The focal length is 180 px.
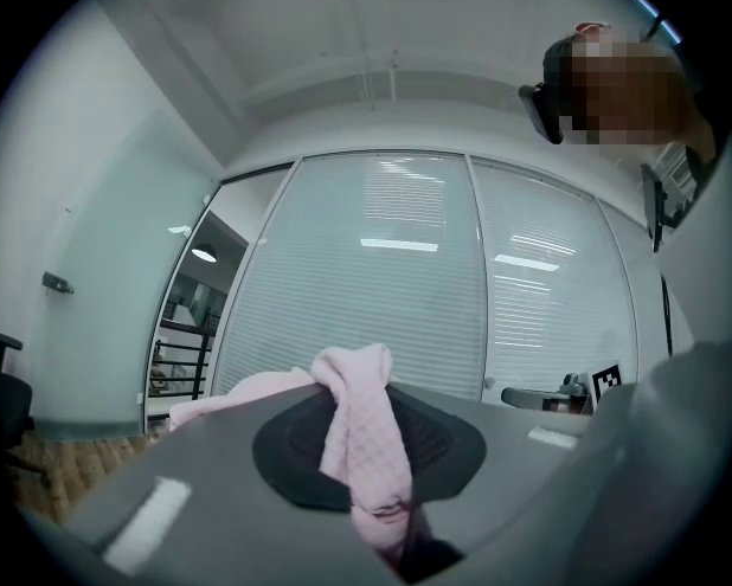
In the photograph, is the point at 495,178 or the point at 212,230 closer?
the point at 495,178

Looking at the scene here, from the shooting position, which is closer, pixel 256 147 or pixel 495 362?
pixel 495 362

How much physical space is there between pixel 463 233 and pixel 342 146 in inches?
41.03

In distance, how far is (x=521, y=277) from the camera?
0.60 metres

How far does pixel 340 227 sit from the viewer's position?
0.81m

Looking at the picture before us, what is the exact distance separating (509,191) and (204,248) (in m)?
2.73

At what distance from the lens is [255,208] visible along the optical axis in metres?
1.69

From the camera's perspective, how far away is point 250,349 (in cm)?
67.6

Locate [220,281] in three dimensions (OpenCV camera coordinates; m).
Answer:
(-1.853, -0.152, 1.901)

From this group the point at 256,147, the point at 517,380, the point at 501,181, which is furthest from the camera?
the point at 256,147

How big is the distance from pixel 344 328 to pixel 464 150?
4.125ft

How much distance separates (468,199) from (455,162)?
329 millimetres

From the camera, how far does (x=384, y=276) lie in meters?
0.69

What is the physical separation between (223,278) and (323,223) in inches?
77.36

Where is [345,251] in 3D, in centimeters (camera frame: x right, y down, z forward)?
(-9.0, -18.1, 76.1)

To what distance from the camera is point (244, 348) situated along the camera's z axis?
682 millimetres

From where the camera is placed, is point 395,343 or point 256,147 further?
point 256,147

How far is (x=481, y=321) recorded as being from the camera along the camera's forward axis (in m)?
0.57

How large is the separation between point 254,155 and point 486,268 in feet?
6.98

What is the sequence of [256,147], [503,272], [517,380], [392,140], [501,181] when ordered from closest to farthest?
1. [517,380]
2. [503,272]
3. [501,181]
4. [392,140]
5. [256,147]

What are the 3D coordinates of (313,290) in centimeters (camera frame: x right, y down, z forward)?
(-21.9, -1.0, 72.2)

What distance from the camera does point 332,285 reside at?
715 millimetres

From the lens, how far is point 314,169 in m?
1.02
